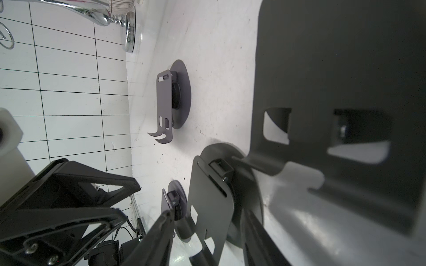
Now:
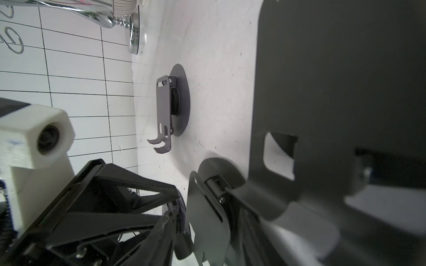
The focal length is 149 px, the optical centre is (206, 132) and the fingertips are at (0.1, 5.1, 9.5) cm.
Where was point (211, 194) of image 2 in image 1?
[215, 173]
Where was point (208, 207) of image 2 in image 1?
[212, 186]
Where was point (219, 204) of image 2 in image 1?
[223, 182]
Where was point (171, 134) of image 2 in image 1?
[172, 126]
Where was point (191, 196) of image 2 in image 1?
[194, 180]
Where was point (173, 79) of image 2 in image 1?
[174, 74]
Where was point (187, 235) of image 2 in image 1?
[188, 218]
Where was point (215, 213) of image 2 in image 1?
[219, 190]
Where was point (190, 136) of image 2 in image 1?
[191, 127]
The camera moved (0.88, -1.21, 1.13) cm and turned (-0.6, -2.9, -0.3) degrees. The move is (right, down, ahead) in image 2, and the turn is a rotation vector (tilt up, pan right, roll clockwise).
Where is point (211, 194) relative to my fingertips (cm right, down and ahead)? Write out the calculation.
Same point in image 1: (215, 173)
Lens distortion: small
Corrected for the turn = (215, 173) rotated by (0.6, 2.9, 0.3) degrees = (222, 172)
Shift in y = 172 - 194 = -22 px
Pixels from centre = 172 - 132 = 40 px
Depth = (focal length · move down - pixels from centre · move ahead) / shift = (149 · (-1.21) - 40 · 1.13) / (-22) = (-180.29 - 45.2) / (-22) = -225.49 / (-22) = 10.2 cm
Right of the camera ≈ 0.3 cm
Down from the camera ≈ 3.9 cm
Offset = (right, down, depth) - fingertips = (0.3, 3.9, 10.2) - (0.1, 5.1, 9.5) = (0.2, -1.2, 0.7) cm
Between the fingers? maybe
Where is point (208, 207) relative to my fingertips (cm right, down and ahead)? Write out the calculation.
Same point in image 1: (212, 186)
Lens distortion: small
Corrected for the turn = (212, 186) rotated by (0.6, 2.9, 0.3) degrees = (219, 184)
Shift in y = 184 - 207 = -23 px
Pixels from centre = 184 - 132 = 52 px
Depth = (focal length · move down - pixels from centre · move ahead) / shift = (149 · (-1.21) - 52 · 1.13) / (-23) = (-180.29 - 58.76) / (-23) = -239.05 / (-23) = 10.4 cm
Right of the camera ≈ 0.1 cm
Down from the camera ≈ 4.9 cm
Offset = (right, down, depth) - fingertips = (0.1, 4.9, 10.4) - (0.1, 5.1, 9.5) = (0.0, -0.2, 0.9) cm
Between the fingers? maybe
